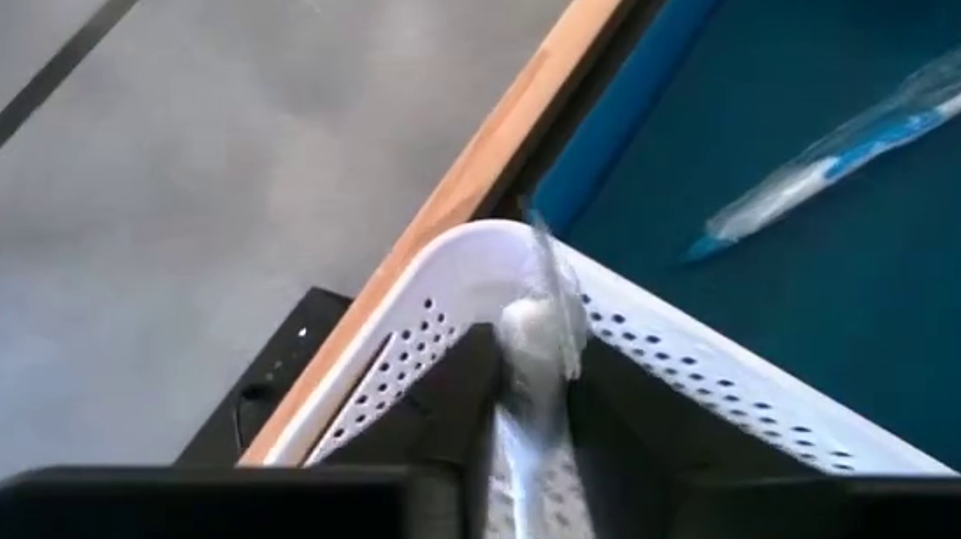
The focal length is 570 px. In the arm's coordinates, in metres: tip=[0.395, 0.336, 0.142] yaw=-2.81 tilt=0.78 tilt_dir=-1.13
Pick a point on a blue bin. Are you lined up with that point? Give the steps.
Blue bin: at (863, 136)
Spot straight below the gripper: (530, 362)
Gap right in the picture ≈ 0.131 m
Gap up in the picture ≈ 0.108 m
Picture right, in the arm's axes = (cos(yaw), sin(yaw)) = (cos(-2.81), sin(-2.81)) = (-0.946, -0.326)
Picture up, in the arm's axes = (-sin(yaw), cos(yaw)) = (0.326, -0.946)
Move = gap right * picture right + gap up * picture up = 0.131 * (-0.946, -0.326) + 0.108 * (0.326, -0.946) = (-0.089, -0.145) m
Target = tip + move = (0.395, 0.336) + (-0.089, -0.145) = (0.306, 0.191) m
Length of the move = sqrt((-0.089)^2 + (-0.145)^2) = 0.170 m
Lined up (within 0.02 m)? 0.170 >= 0.02, so no
